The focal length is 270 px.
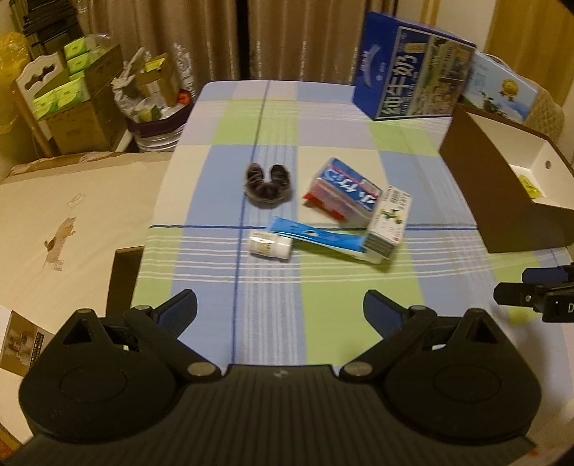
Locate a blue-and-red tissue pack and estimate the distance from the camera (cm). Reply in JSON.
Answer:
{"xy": [346, 189], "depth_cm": 30.7}

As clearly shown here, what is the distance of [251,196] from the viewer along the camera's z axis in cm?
33.9

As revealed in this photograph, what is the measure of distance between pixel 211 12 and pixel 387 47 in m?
1.149

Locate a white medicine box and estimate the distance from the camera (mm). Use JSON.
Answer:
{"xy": [389, 224], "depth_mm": 283}

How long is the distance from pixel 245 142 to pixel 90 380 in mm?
432

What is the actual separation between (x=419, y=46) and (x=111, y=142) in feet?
3.614

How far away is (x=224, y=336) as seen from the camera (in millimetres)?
250

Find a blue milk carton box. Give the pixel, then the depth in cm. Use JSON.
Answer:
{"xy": [409, 86], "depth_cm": 45.0}

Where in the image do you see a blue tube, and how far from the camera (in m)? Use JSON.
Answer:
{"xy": [319, 238], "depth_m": 0.303}

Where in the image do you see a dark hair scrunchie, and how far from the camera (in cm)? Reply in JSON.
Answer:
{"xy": [266, 184], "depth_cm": 33.4}

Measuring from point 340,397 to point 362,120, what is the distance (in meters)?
0.541

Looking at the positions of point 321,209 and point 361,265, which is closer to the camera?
point 361,265

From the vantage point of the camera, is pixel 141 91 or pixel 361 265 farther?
pixel 141 91

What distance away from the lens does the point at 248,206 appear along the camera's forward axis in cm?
35.4

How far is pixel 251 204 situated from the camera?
1.171ft

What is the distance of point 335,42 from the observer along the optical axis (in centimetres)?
120.7

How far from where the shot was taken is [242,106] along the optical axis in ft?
1.688

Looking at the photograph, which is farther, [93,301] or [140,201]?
[140,201]

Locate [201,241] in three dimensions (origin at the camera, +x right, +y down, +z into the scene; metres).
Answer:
(-0.096, 0.017, 0.319)

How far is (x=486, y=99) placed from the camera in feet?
1.551

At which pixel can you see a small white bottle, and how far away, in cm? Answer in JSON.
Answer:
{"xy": [271, 245], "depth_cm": 29.6}

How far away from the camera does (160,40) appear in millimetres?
1157

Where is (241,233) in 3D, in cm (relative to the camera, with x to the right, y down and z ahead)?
(-4.8, 0.8, 32.9)
